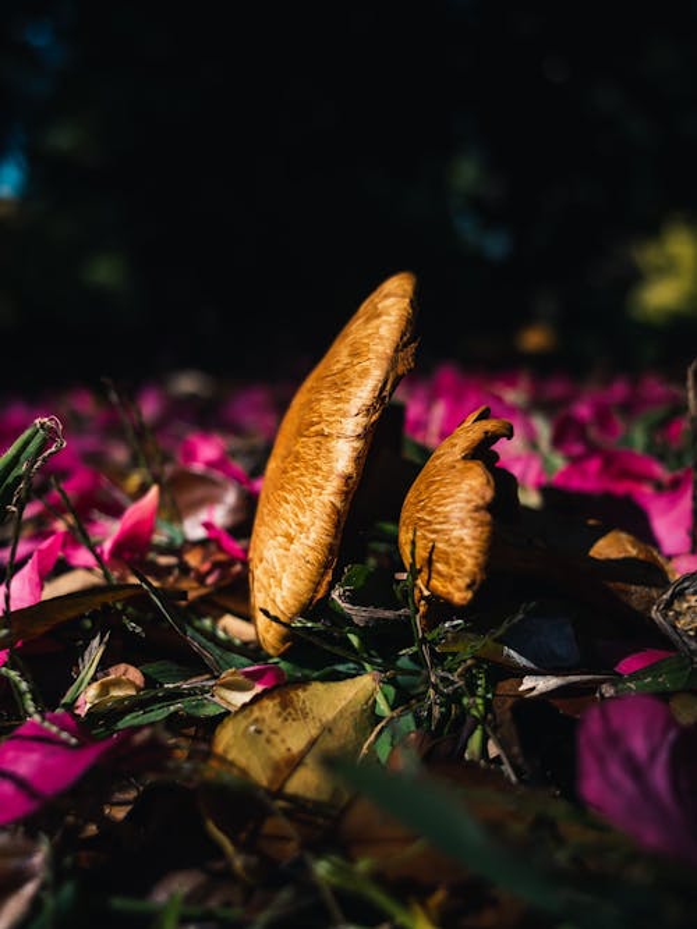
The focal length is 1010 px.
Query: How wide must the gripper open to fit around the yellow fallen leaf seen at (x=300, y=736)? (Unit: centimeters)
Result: 2.8 cm.
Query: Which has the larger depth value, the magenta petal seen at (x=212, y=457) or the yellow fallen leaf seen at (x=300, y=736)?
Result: The magenta petal.
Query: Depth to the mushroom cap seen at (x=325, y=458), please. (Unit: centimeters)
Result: 20.1 cm.
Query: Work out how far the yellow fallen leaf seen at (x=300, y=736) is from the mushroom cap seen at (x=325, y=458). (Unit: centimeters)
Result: 5.4 cm.
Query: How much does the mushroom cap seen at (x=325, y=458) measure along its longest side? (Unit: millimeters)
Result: 80 mm.
